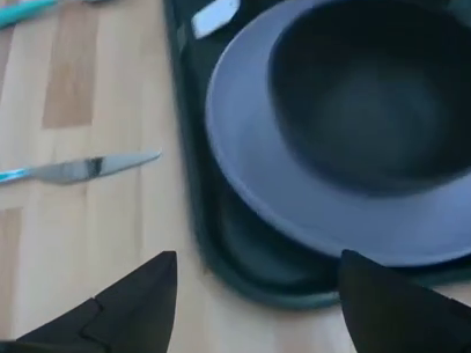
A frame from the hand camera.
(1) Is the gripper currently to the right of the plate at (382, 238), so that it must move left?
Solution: no
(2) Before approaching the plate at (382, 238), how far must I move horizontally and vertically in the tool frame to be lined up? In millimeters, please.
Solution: right by 101 millimeters, down by 61 millimeters
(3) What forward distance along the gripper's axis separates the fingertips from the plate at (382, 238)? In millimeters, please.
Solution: 140 millimeters
